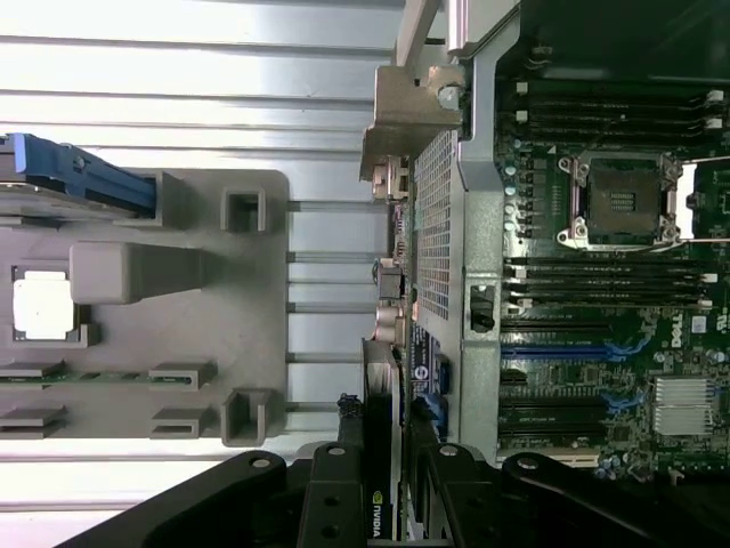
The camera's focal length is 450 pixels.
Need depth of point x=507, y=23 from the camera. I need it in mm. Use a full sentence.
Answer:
From the lens, point x=507, y=23 is about 198 millimetres away.
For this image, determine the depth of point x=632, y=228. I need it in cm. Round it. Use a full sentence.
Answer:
The camera sees point x=632, y=228 at a depth of 34 centimetres.
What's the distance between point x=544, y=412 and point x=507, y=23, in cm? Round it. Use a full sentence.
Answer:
In the real scene, point x=544, y=412 and point x=507, y=23 are separated by 27 centimetres, point to point.
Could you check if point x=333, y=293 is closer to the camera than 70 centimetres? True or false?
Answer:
True.
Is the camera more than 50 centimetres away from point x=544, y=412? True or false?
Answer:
False.
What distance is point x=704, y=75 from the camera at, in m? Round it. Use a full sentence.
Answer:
From where the picture was taken, point x=704, y=75 is about 0.33 metres away.
